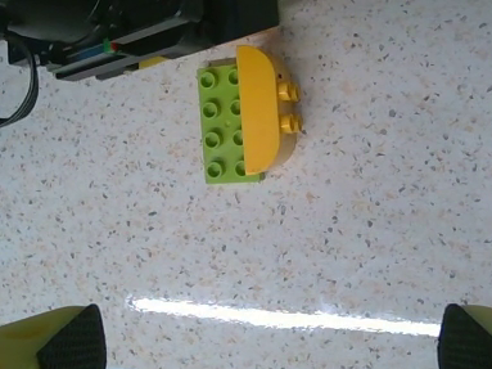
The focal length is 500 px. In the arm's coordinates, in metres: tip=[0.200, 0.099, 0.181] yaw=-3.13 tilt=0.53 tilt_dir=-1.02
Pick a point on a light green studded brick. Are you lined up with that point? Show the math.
Light green studded brick: at (224, 126)
Going straight down, the gripper lands at: (368, 206)
Gap right in the picture ≈ -0.076 m
Gap up in the picture ≈ 0.042 m
Picture right, in the arm's axes = (cos(yaw), sin(yaw)) = (cos(-3.13), sin(-3.13)) = (-1.000, -0.012)
Picture up, in the arm's axes = (-sin(yaw), cos(yaw)) = (0.012, -1.000)
Move = gap right × picture right + gap up × picture up = -0.076 × (-1.000, -0.012) + 0.042 × (0.012, -1.000) = (0.077, -0.041) m
Target = tip + move = (0.200, 0.099) + (0.077, -0.041) = (0.277, 0.058) m
Length of the move = √(0.077² + (-0.041)²) = 0.087 m
Lined up (within 0.02 m)? 0.087 ≥ 0.02, so no
